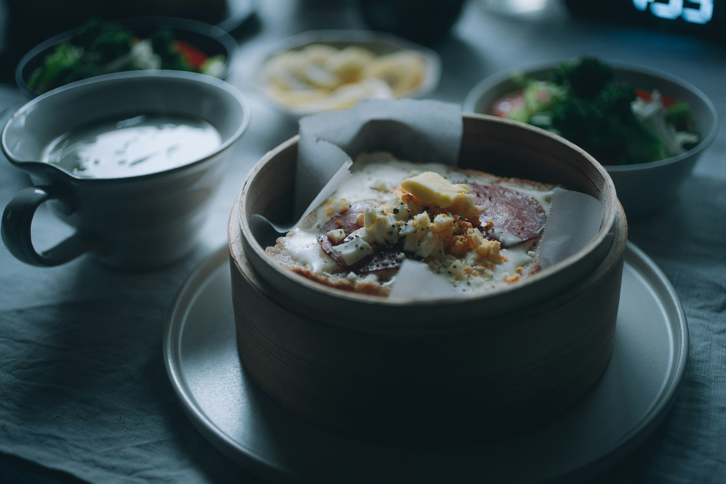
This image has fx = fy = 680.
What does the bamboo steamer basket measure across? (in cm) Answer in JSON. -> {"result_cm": 14.7}
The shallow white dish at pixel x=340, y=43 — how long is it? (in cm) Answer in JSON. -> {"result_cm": 15.9}
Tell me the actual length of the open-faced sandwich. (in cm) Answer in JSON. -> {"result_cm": 12.5}
